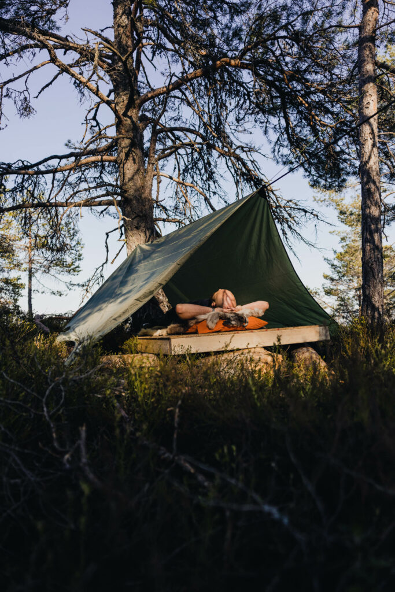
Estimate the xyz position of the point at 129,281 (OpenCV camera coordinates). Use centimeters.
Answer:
(-94, -20, 546)

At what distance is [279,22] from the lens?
20.0 ft

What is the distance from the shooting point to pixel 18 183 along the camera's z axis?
6.88 metres

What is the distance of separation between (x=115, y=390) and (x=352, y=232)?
22888 millimetres

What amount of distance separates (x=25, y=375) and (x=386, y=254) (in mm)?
18287

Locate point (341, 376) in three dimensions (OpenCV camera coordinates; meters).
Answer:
(0.99, 0.56, 2.73)

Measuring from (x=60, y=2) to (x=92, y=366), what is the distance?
6.10m

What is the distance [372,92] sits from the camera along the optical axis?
6.10m

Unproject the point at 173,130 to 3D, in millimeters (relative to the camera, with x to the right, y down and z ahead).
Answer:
(-489, -3414, 8164)

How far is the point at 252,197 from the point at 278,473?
4.37m

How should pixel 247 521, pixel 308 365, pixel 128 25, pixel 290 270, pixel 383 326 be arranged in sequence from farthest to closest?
pixel 128 25, pixel 290 270, pixel 383 326, pixel 308 365, pixel 247 521

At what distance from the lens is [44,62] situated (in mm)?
6883

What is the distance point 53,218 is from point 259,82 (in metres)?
4.30

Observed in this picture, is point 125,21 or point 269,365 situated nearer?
point 269,365

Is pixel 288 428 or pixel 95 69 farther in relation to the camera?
pixel 95 69

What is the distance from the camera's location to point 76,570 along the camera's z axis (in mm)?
1243

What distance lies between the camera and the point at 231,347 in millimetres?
4715

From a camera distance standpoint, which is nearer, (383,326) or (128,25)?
(383,326)

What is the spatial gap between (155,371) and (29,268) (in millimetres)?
18283

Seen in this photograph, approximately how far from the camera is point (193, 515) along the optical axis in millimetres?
1440

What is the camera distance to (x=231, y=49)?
6.57 meters

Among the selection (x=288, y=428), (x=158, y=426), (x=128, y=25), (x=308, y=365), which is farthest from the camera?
(x=128, y=25)

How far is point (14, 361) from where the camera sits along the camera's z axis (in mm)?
3150
